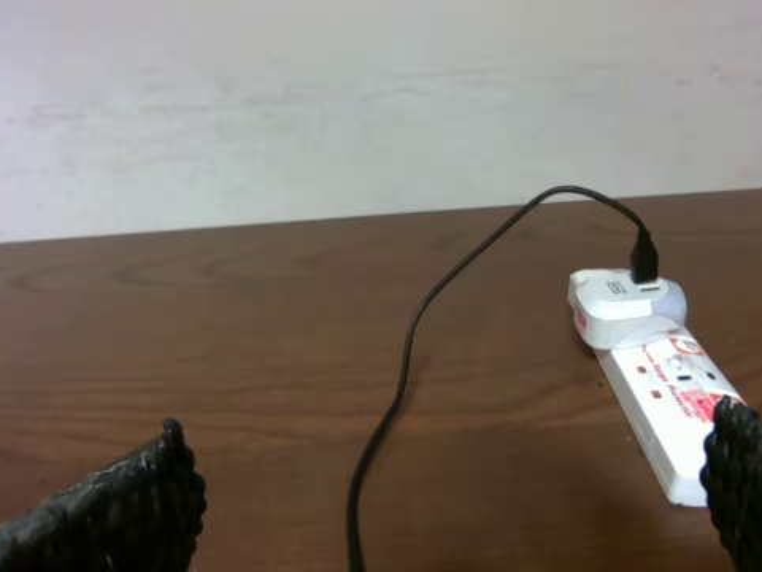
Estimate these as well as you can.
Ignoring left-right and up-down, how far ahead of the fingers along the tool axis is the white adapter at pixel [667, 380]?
Approx. 7.2 inches
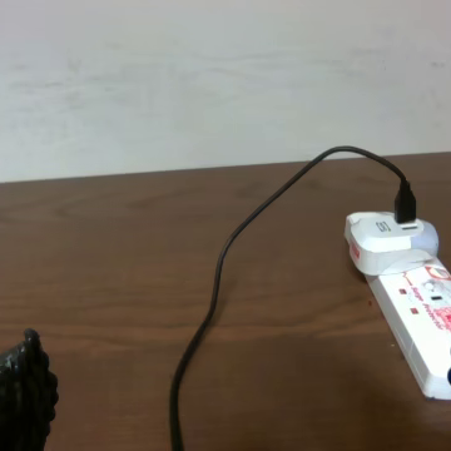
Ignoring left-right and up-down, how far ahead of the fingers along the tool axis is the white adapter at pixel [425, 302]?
Approx. 7.0 inches
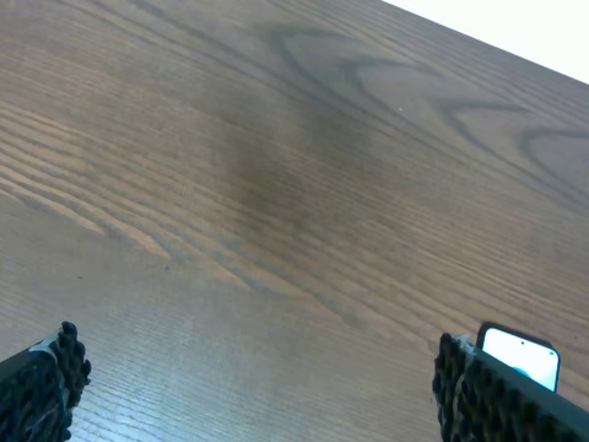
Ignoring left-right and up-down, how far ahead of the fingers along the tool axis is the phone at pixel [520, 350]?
Approx. 7.8 inches
